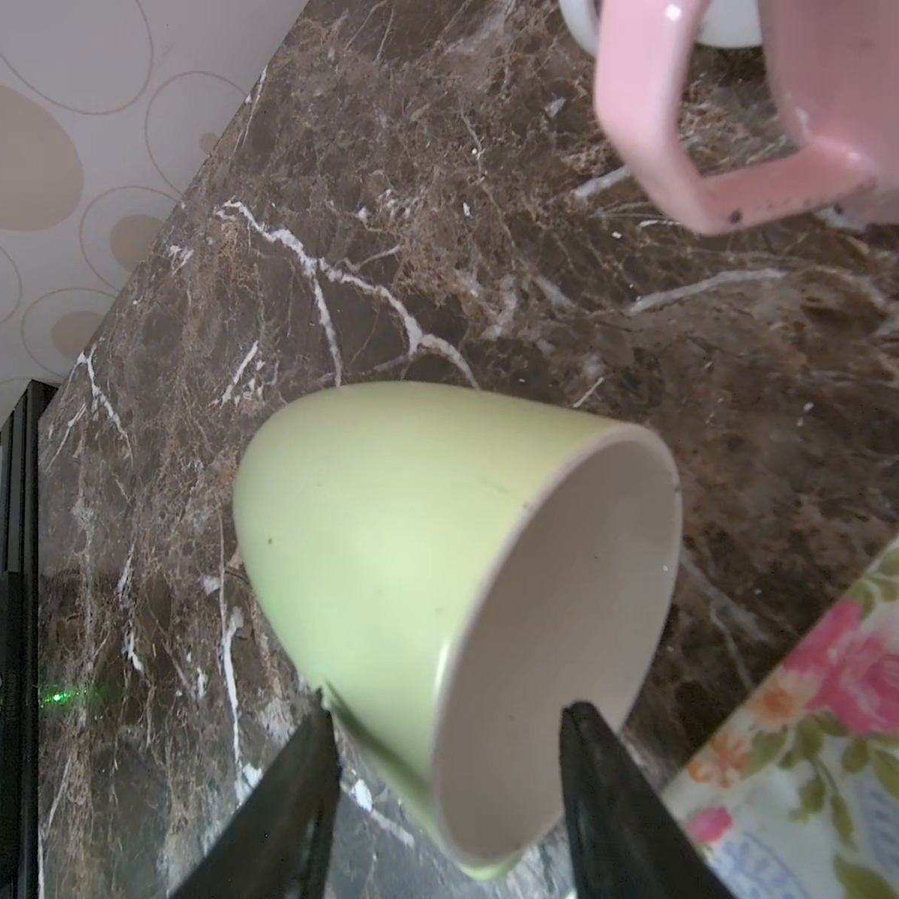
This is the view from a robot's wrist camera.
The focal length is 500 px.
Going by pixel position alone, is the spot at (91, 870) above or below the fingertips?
below
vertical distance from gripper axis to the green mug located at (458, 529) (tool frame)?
4.3 cm up
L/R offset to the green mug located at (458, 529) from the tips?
0.1 cm right
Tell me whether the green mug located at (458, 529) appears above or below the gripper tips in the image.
above
